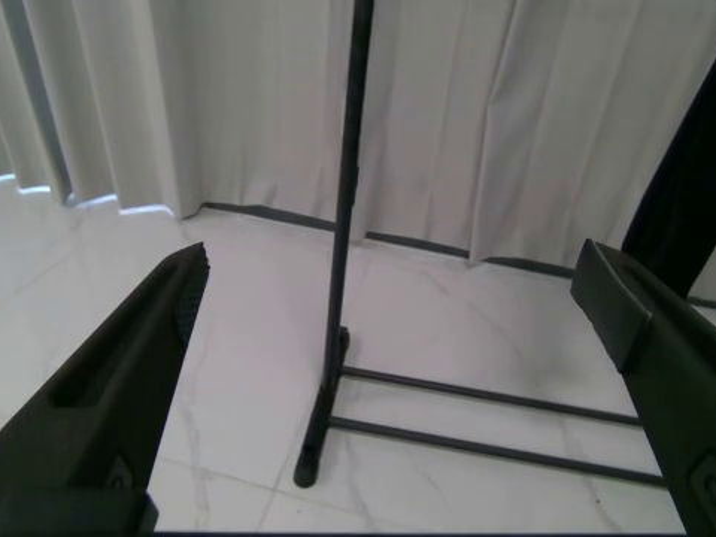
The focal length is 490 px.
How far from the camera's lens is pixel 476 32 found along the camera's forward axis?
1.25 metres

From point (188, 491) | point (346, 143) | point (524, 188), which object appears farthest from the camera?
point (524, 188)

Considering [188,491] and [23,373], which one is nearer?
[188,491]

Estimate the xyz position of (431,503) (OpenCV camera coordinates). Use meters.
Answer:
(0.129, 0.410, 0.840)

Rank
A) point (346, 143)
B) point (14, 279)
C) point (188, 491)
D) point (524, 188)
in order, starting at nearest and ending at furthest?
point (346, 143) → point (188, 491) → point (14, 279) → point (524, 188)

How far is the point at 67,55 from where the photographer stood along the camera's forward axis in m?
1.33

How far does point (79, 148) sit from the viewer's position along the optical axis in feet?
4.81

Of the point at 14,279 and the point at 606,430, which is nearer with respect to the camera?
the point at 606,430

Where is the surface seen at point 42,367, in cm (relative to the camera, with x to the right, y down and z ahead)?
(-65.8, 20.7, 99.2)

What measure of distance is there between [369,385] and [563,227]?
32.32 inches

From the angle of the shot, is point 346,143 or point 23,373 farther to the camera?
point 23,373

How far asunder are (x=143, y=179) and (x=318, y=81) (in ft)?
2.09

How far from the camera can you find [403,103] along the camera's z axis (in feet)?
4.59

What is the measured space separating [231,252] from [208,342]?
0.39 m

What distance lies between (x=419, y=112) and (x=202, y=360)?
35.66 inches

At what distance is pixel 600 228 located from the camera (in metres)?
1.45

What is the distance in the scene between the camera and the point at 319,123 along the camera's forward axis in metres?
1.45

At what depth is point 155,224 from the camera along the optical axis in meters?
1.51

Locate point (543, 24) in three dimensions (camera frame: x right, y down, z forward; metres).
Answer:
(0.464, -0.610, 1.205)

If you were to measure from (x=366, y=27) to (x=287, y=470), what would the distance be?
0.73 meters

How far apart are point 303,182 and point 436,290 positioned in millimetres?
556

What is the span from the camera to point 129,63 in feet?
4.38

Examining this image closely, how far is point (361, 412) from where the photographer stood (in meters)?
0.99
